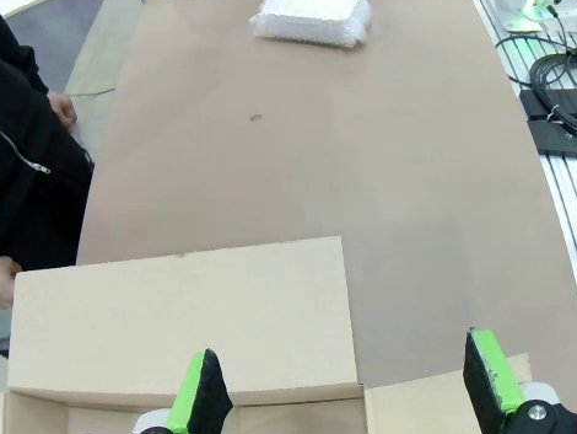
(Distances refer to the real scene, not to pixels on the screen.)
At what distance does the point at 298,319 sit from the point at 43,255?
23.85 inches

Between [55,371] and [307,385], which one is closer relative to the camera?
[307,385]

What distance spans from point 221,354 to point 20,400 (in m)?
0.24

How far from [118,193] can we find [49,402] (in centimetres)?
28.6

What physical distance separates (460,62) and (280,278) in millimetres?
433

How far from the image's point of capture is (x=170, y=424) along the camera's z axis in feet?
0.33

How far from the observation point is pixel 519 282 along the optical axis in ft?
1.41

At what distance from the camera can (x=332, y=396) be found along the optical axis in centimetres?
37.0

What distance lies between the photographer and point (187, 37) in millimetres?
700

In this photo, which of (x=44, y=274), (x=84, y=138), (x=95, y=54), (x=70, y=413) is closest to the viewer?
(x=44, y=274)

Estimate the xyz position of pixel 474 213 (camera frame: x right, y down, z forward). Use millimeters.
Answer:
(211, -5, 475)

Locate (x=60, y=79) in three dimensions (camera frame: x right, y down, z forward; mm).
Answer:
(-1333, -796, 2268)

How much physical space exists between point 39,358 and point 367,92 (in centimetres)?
50.4

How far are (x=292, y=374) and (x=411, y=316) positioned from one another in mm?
168

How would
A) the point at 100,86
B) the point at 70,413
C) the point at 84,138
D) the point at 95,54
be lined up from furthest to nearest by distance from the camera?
the point at 95,54 → the point at 100,86 → the point at 84,138 → the point at 70,413

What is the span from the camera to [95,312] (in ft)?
1.23

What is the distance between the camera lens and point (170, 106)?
63.1 centimetres

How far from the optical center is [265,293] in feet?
1.16

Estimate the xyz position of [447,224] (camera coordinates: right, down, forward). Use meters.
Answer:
(0.177, 0.008, 0.474)

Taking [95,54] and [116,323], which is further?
[95,54]

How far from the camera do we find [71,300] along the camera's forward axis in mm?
384

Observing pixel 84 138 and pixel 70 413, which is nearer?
pixel 70 413

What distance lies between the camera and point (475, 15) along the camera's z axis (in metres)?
0.62
